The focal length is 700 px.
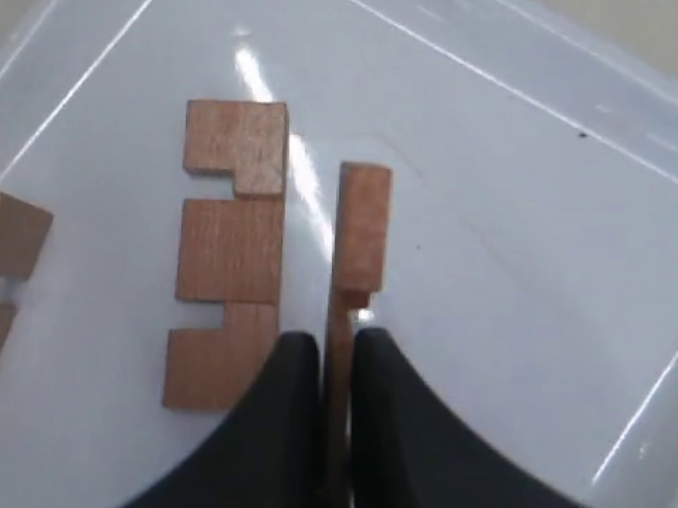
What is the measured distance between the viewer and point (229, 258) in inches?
7.06

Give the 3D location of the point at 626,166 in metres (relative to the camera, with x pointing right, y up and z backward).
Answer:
(0.074, 0.023, -0.185)

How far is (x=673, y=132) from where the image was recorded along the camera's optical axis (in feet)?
0.603

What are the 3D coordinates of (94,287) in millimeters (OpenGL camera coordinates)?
(-64, -9, -182)

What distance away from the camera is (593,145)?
0.610ft

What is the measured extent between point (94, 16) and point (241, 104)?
52 millimetres

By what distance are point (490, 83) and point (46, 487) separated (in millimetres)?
154

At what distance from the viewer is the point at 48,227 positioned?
181 mm

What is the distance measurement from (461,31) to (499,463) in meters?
0.143

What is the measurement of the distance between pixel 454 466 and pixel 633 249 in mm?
125

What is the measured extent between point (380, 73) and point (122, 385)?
0.353 ft

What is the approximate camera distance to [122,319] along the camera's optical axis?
0.181 meters

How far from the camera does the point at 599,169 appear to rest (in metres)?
0.185

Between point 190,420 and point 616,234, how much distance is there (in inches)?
4.63

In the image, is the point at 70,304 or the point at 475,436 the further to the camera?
the point at 70,304

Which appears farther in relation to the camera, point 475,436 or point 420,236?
point 420,236

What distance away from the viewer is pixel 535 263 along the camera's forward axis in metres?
0.181

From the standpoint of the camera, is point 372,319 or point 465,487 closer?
point 465,487

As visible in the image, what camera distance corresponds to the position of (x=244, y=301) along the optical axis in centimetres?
17.7

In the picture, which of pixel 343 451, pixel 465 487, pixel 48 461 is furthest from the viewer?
pixel 48 461

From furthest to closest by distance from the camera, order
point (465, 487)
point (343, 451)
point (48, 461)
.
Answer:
point (48, 461), point (343, 451), point (465, 487)

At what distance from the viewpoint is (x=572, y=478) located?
17.4cm

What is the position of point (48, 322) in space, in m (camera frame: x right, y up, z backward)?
(-0.075, -0.018, -0.180)
